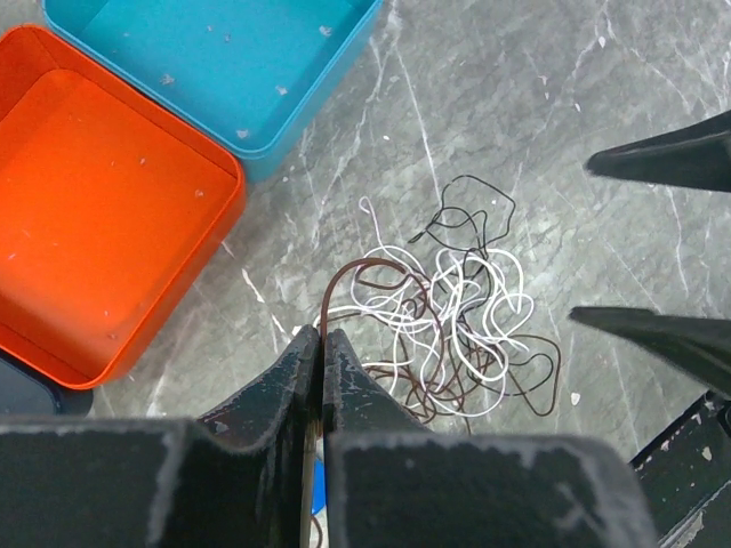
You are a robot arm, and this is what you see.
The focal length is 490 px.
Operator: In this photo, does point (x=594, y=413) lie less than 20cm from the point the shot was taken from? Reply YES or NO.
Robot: NO.
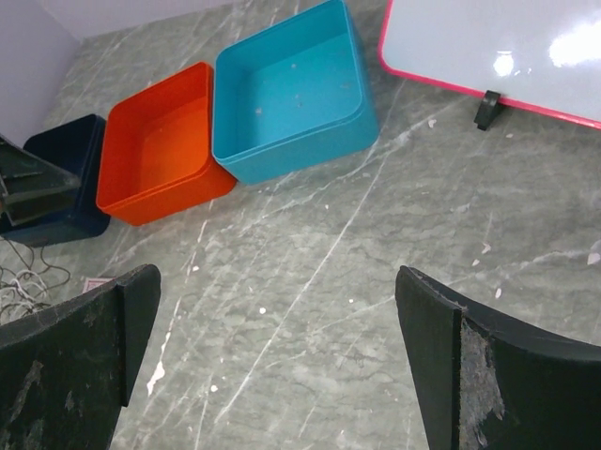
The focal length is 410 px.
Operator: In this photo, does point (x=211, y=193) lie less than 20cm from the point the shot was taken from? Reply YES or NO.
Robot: NO.
